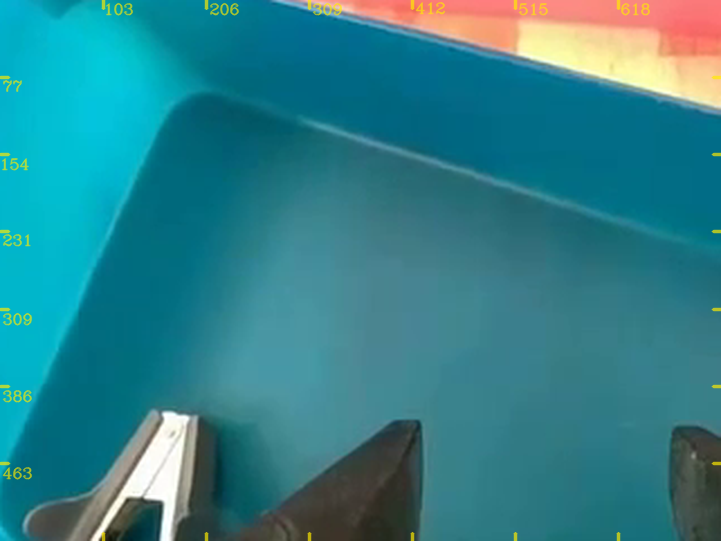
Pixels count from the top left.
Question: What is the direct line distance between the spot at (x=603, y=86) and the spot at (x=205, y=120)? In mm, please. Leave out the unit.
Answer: 154

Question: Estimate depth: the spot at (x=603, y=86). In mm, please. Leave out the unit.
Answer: 141

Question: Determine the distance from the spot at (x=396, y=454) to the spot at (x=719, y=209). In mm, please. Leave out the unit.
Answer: 119

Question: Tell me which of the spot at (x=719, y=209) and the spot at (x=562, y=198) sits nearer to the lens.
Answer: spot at (x=719, y=209)

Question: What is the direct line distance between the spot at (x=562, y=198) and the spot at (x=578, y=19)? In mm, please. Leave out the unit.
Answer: 57

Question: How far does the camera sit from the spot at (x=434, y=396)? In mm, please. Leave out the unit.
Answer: 207

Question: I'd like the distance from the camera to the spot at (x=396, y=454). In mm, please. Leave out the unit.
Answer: 92

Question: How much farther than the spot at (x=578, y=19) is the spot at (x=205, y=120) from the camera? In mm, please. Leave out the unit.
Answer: 44

